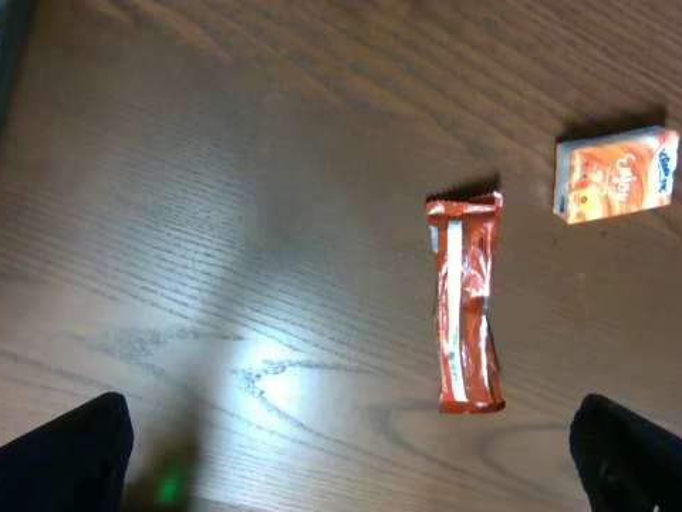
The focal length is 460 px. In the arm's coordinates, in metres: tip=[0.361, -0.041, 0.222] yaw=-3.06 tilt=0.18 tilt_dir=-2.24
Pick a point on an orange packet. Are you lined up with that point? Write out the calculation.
Orange packet: at (617, 168)
Where the gripper would land: (306, 197)
Offset right in the picture ≈ 0.199 m
Offset up in the picture ≈ 0.025 m
Picture right, in the arm's axes = (cos(yaw), sin(yaw)) = (cos(-3.06), sin(-3.06)) = (-0.997, -0.082)
Picture up, in the arm's axes = (-sin(yaw), cos(yaw)) = (0.082, -0.997)
Move = offset right × picture right + offset up × picture up = 0.199 × (-0.997, -0.082) + 0.025 × (0.082, -0.997) = (-0.196, -0.041) m
Target = tip + move = (0.361, -0.041) + (-0.196, -0.041) = (0.165, -0.082) m
Distance to move = √((-0.196)² + (-0.041)²) = 0.200 m
Lined up (within 0.02 m)? 0.200 ≥ 0.02, so no
